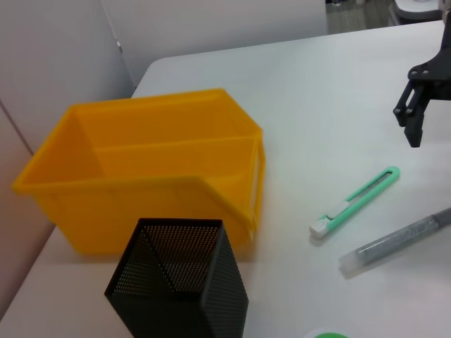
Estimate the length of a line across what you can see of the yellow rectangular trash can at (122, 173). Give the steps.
Physical span ~ 25.0 cm
Edges: (16, 179), (264, 166)
Span in the image = sqrt((264 - 16)**2 + (179 - 166)**2) = 248 px
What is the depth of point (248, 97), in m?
0.66
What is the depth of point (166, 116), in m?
0.48
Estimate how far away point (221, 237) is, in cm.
31.6
